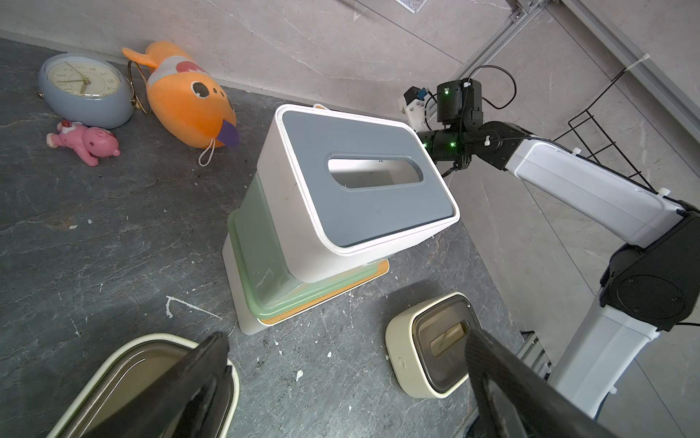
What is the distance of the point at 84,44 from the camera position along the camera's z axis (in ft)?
1.292

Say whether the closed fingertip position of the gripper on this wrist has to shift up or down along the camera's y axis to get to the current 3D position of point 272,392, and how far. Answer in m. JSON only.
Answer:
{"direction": "down", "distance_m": 0.167}

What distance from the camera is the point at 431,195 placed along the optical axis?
24.7 centimetres

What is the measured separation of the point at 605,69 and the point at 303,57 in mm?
692

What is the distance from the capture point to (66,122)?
295mm

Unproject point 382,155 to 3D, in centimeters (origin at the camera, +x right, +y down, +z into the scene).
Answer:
(3.2, -4.9, 23.4)

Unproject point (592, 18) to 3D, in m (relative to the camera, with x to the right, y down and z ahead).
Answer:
(0.558, -0.409, 0.558)

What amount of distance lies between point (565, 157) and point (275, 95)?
0.554 m

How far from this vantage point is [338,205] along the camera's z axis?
0.573 feet

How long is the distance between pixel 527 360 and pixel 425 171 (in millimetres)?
665

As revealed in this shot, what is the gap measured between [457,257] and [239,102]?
63.8 cm

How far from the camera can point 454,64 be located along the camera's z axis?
75.3 centimetres

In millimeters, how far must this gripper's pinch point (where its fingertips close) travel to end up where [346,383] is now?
330

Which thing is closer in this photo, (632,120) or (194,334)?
(194,334)

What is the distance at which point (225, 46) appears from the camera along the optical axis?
48.1cm

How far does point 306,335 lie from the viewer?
0.365 meters

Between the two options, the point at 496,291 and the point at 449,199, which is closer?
the point at 449,199

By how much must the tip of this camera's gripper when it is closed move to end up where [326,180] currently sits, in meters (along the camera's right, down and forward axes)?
(-0.017, -0.070, 0.084)

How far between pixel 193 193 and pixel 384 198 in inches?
12.33

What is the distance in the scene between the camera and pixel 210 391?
0.280ft

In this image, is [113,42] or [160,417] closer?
[160,417]

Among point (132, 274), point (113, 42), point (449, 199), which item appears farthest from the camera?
point (113, 42)

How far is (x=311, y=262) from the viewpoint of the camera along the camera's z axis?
0.170 meters

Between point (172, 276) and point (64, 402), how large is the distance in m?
0.127

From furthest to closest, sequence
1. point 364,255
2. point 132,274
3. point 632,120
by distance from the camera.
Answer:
1. point 632,120
2. point 132,274
3. point 364,255

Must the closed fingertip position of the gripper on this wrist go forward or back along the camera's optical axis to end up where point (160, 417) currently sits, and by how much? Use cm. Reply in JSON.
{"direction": "back", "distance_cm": 3.2}

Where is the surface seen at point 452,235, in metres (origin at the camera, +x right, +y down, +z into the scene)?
(0.297, 0.069, 0.705)
